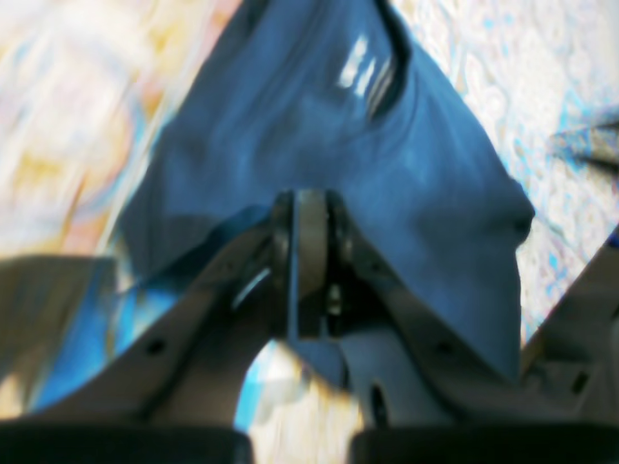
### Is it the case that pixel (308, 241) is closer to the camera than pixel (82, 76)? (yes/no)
yes

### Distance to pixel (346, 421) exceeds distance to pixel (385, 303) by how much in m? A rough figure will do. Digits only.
0.13

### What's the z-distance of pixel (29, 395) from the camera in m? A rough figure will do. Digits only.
0.12

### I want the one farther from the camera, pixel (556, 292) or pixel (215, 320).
pixel (556, 292)

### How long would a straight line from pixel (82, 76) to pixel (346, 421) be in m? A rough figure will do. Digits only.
0.21

